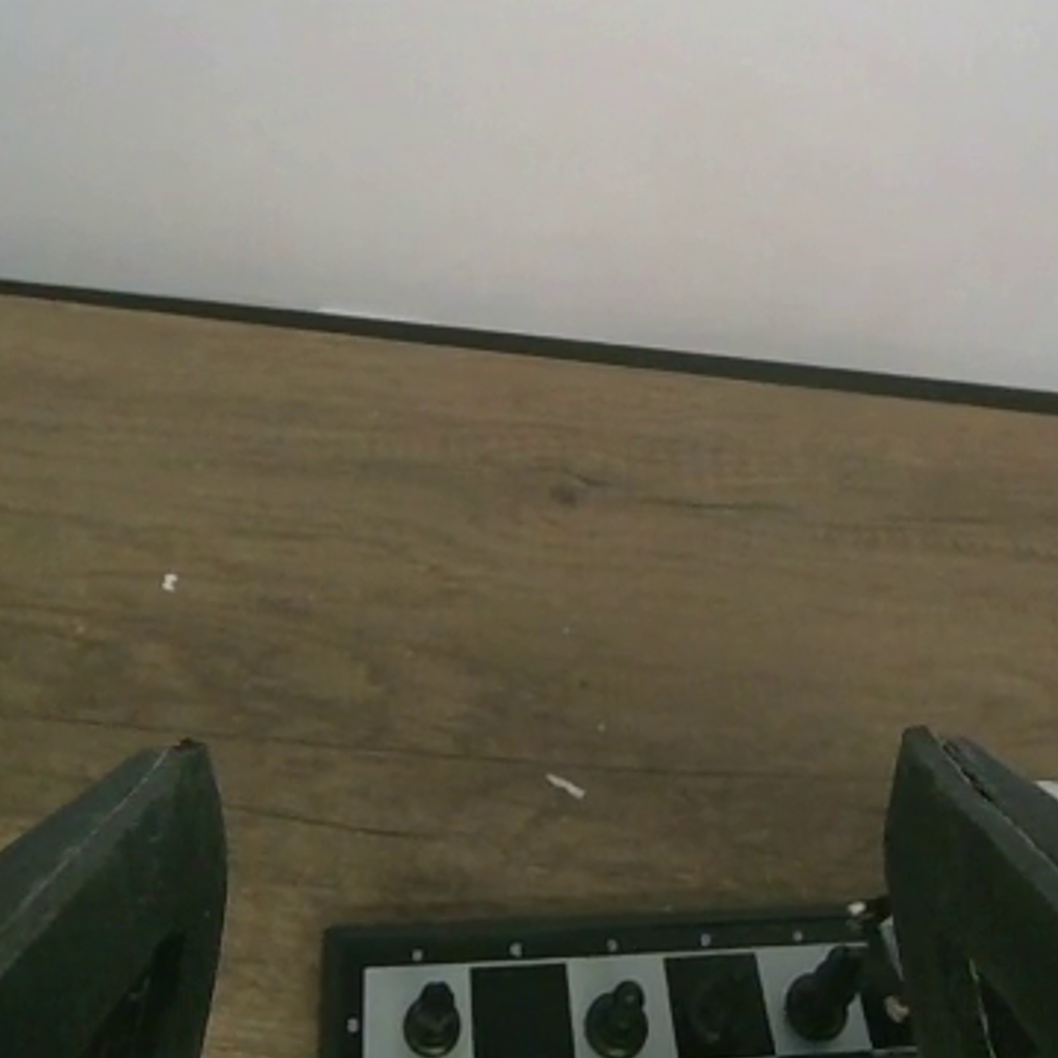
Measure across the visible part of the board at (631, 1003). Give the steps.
Physical span ≈ 18.1 cm
Edges: (322, 1018), (884, 992)
Span in the image = √((884 − 322)² + (1018 − 992)²) = 563 px
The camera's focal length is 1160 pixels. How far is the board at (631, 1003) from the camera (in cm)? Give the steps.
Depth = focal length × physical span / span in the image = 1160 × 18.1 / 563 = 37.3 cm
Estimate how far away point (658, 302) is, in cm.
61.9
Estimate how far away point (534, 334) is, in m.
0.64
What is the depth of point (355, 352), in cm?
59.1
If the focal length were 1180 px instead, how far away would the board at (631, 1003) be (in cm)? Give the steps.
Depth = focal length × physical span / span in the image = 1180 × 18.1 / 563 = 37.9 cm
